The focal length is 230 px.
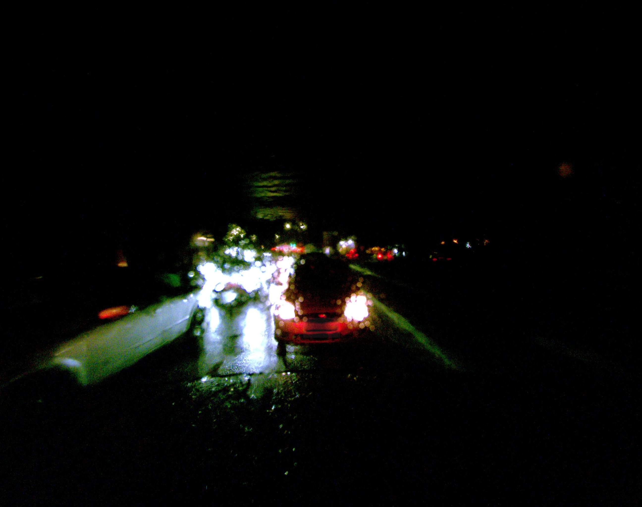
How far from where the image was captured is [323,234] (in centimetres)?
4169

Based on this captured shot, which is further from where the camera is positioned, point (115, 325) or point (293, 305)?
point (293, 305)

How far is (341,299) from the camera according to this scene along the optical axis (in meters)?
4.00

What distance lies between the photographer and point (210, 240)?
81.2 feet

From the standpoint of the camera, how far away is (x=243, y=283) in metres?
8.25

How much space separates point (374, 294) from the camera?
794cm

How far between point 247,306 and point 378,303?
14.4ft

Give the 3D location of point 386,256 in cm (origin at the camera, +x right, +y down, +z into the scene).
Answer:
(861, 1, 3040)

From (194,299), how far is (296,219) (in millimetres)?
19043

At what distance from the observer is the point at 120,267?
19.4 ft

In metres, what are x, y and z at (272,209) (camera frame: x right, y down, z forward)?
(-3.85, -3.60, 17.43)

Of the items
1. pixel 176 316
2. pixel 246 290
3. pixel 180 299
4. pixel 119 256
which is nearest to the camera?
pixel 176 316

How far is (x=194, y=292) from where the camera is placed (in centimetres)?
446

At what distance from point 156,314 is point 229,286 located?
4978mm

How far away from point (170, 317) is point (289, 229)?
254ft

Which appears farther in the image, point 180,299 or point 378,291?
point 378,291

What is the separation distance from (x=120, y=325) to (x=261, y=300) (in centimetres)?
589

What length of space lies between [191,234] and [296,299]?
21.1 m

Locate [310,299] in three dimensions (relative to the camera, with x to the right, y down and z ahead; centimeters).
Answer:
(-21, 78, 404)

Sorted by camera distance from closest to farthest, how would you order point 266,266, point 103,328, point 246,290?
point 103,328
point 246,290
point 266,266

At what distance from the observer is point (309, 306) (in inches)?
148

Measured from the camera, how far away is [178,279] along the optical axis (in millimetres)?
4253

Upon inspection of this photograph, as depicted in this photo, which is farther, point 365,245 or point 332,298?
point 365,245
